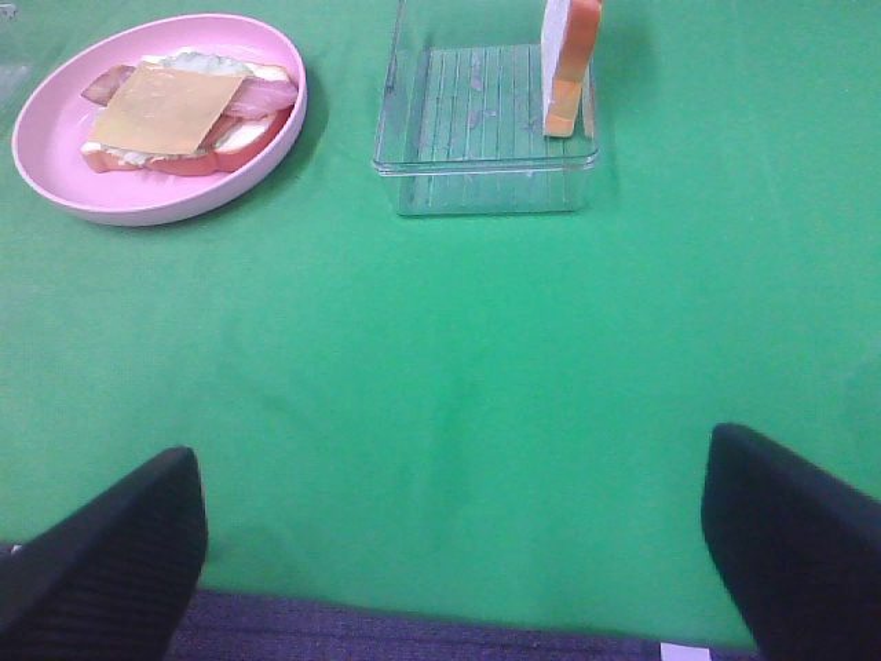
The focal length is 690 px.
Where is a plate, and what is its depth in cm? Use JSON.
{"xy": [52, 124], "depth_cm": 50.4}
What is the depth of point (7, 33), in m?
0.606
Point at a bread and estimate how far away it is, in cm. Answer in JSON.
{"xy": [570, 24], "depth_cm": 38.9}
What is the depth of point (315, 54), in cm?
53.8
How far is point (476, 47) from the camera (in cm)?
52.0
